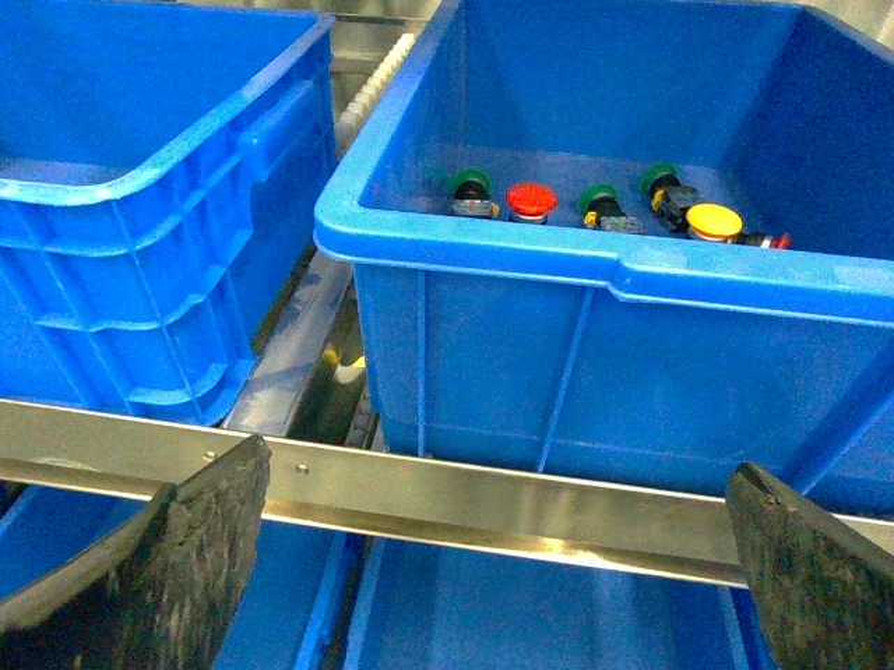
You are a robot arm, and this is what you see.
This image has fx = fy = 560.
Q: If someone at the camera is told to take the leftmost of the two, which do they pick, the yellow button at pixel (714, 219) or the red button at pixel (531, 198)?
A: the red button
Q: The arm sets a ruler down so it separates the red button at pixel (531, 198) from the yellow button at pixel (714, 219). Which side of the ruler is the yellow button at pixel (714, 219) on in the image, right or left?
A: right
